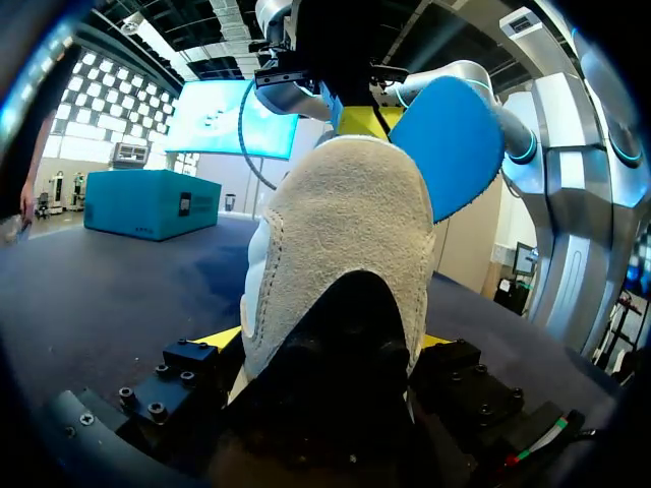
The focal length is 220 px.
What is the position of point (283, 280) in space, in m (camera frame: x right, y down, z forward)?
(-0.014, 0.011, 0.074)

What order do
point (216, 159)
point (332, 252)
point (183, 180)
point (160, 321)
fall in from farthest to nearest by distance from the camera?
point (216, 159) > point (183, 180) > point (160, 321) > point (332, 252)

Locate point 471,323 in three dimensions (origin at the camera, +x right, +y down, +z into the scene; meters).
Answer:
(0.186, 0.094, 0.212)

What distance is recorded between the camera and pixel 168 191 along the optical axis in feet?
1.088

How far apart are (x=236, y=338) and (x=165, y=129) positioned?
3997 millimetres

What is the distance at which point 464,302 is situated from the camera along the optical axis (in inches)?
11.50

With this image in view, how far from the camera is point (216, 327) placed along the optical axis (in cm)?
14.4

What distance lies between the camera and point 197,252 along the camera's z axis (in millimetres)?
323

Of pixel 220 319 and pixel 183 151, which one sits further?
pixel 183 151

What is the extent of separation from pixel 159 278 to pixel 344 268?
23.4 cm

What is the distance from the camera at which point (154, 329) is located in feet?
0.370

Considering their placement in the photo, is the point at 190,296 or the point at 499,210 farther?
the point at 499,210

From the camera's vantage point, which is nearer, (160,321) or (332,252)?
(332,252)

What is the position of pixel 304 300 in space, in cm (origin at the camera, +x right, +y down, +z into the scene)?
(-0.6, 1.7, 7.1)

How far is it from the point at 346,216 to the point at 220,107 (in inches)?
70.02

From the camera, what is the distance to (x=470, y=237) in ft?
7.244

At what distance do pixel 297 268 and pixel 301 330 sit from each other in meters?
0.021

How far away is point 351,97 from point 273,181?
221.4 centimetres

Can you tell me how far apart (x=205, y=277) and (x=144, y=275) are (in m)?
0.082

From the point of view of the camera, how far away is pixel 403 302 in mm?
73

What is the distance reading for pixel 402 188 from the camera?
7.4cm

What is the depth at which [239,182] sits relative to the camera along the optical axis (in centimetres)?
216.9

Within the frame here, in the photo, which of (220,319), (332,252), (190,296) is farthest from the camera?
(190,296)
